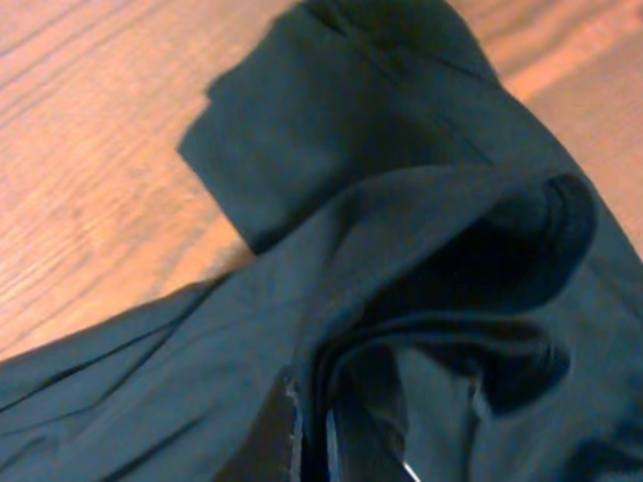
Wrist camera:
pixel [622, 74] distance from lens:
0.233 metres
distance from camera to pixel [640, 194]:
0.228 metres
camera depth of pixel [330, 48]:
0.258 metres
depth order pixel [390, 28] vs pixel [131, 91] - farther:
Pixel [131, 91]
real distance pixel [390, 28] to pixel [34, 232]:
0.278 metres
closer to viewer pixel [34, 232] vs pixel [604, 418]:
Pixel [604, 418]
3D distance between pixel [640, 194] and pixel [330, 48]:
0.189 metres
